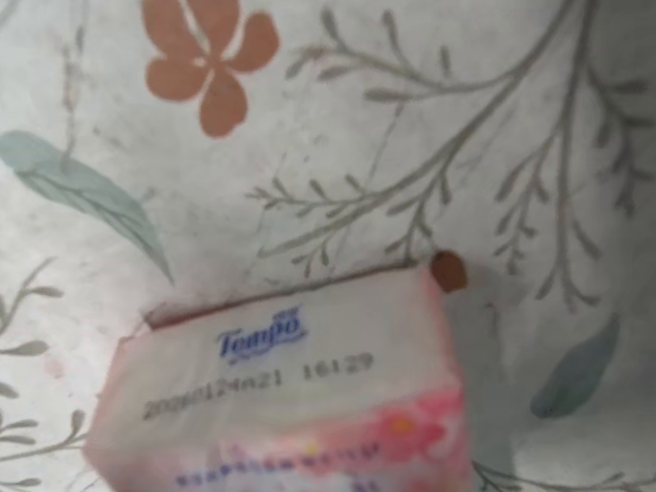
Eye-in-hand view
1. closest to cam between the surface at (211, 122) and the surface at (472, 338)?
surface at (211, 122)
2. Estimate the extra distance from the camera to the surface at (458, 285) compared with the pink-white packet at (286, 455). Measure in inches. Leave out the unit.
0.9
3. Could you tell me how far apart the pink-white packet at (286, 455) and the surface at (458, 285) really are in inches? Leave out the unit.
1.6
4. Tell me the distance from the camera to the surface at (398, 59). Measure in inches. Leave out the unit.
2.8
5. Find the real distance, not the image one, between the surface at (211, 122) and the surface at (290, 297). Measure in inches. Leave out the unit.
1.1
